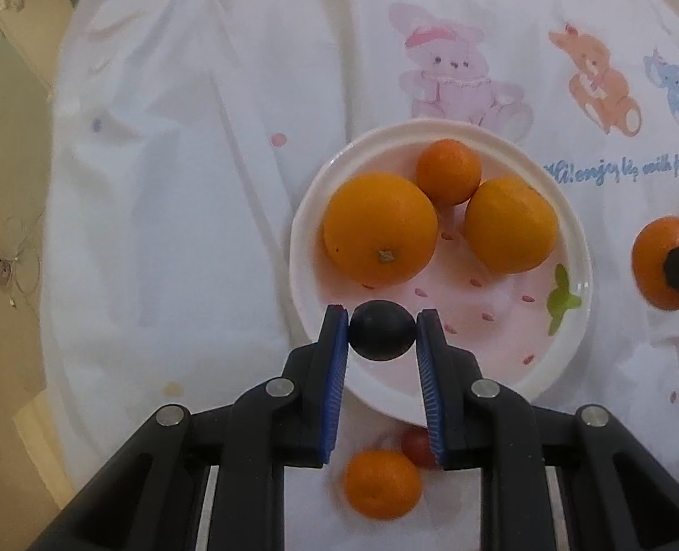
(1) Say whether the small dark round fruit @ (382, 329) sits closer to the lens than the small mandarin @ (448, 171) does.
Solution: yes
(2) how much further is the point at (153, 0) than the red tomato-like fruit @ (417, 446) from the cam
(Unit: millimeters) Number only.
Solution: 35
(3) Give the depth of the pink-and-white plate @ (577, 226) relative to the camera. (Unit: millimeters) Number only.
Solution: 213
(4) Now find how far the small mandarin @ (448, 171) is from the white cartoon-print cloth @ (200, 113). (Unit: millimeters) Number only.
Solution: 168
